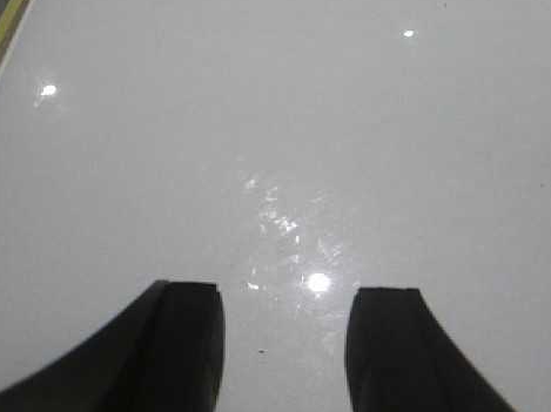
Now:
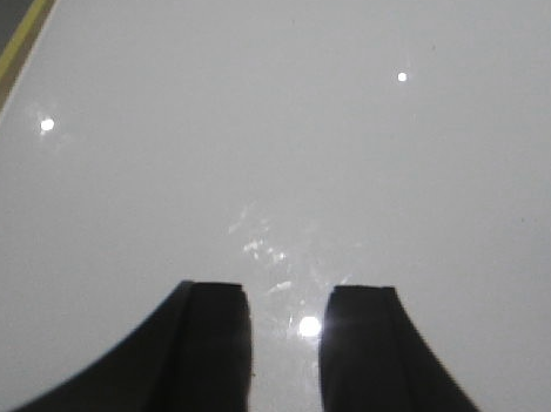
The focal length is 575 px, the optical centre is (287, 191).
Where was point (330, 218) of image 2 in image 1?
[338, 188]
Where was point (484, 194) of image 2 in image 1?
[500, 159]
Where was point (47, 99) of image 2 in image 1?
[39, 68]
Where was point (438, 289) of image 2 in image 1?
[453, 260]
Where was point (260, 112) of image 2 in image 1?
[262, 77]
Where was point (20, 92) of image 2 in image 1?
[12, 61]
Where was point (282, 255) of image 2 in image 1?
[289, 227]
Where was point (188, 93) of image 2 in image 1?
[186, 59]
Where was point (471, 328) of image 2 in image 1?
[488, 300]
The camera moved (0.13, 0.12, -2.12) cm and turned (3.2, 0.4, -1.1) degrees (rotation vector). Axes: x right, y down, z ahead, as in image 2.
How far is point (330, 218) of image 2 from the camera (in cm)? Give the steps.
Same point in image 1: (338, 188)
Lens distortion: small
Without the rotation = (338, 188) rotated by (-3.2, -0.4, 1.1) degrees = (334, 221)
Shift in x = 334 - 330 = 4 px, too small to triangulate
Estimated depth ≈ 47.4 cm
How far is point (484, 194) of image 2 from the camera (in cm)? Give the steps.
Same point in image 1: (500, 159)
Lens distortion: small
Without the rotation = (500, 159) rotated by (-3.2, -0.4, 1.1) degrees = (495, 195)
Shift in x = 495 - 484 = 11 px
Pixels from centre = 495 - 287 = 208 px
Depth = (focal length * move right - pixels from centre * move ahead) / shift = (575 * 0.13 - 208 * (-2.12)) / 11 = (74.75 - (-440.96)) / 11 = 515.71 / 11 = 46.9 cm
